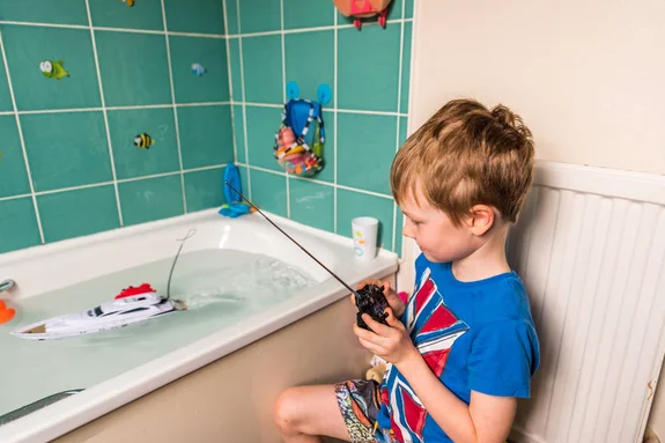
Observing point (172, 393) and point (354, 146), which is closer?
point (172, 393)

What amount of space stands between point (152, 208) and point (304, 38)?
29.5 inches

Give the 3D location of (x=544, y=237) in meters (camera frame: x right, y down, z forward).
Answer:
(0.43, 0.03, 0.95)

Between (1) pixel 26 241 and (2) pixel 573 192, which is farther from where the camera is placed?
(1) pixel 26 241

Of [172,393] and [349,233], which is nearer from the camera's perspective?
[172,393]

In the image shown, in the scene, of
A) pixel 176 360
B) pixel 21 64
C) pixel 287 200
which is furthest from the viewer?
pixel 287 200

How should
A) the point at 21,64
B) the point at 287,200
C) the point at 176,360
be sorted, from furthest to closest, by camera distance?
the point at 287,200, the point at 21,64, the point at 176,360

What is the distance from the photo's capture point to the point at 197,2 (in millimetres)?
1547

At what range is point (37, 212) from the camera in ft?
4.42

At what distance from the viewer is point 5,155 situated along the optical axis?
126 centimetres

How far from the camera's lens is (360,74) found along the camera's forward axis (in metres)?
1.29

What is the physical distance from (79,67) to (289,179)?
695mm

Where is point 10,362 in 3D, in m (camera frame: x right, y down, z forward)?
(-0.73, 0.32, 1.06)

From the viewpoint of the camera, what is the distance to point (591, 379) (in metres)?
0.94

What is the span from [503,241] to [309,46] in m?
0.88

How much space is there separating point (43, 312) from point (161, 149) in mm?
607

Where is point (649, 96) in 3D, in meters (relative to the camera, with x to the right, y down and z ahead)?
(0.56, -0.22, 0.83)

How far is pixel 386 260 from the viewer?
4.31 feet

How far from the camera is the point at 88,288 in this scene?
139 cm

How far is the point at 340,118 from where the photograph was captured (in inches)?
53.9

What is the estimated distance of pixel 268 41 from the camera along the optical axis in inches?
59.4

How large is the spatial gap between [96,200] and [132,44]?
1.61 ft

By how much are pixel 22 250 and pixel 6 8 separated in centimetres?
64
